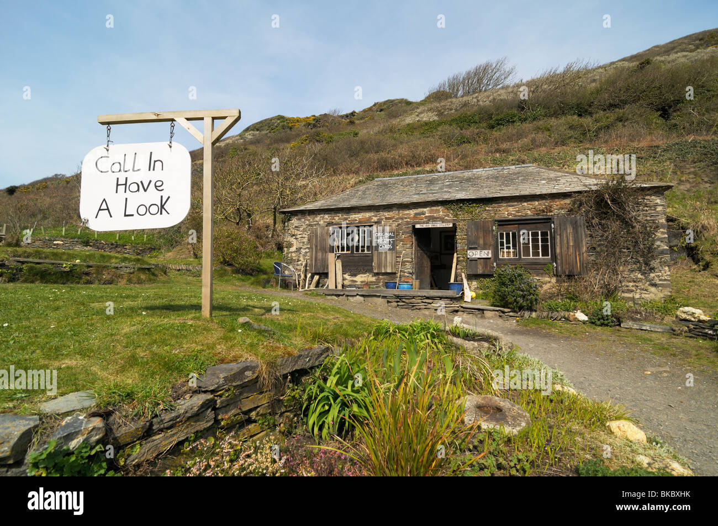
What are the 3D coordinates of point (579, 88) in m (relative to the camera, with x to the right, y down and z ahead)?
(16.59, -13.16, 26.56)

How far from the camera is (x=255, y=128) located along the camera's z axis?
52.1 metres

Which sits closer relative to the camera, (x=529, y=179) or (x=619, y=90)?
(x=529, y=179)

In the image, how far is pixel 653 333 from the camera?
27.4ft

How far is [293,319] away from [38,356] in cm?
322

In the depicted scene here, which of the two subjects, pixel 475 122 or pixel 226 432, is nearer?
pixel 226 432

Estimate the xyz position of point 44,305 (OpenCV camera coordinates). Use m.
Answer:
(-4.75, 0.64, 5.32)

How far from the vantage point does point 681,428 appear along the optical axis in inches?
159

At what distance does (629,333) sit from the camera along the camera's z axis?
838cm

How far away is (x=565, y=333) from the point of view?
8.64 m

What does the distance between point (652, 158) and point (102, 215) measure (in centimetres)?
2367

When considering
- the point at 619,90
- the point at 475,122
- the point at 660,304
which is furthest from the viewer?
the point at 475,122

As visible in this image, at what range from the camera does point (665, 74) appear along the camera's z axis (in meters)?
22.8

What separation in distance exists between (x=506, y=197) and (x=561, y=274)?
3.20 metres

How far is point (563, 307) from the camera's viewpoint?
10.3 m

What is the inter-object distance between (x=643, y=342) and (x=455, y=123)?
1013 inches

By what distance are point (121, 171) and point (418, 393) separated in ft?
15.9

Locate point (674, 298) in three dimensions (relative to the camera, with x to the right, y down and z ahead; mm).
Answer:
(9314, 1061, 10414)

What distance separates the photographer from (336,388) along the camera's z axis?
12.4 feet

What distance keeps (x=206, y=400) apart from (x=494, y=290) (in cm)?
986

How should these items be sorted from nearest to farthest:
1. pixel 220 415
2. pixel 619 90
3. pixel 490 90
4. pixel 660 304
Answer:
pixel 220 415 → pixel 660 304 → pixel 619 90 → pixel 490 90

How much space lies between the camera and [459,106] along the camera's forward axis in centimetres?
3438

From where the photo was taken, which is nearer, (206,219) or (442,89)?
(206,219)
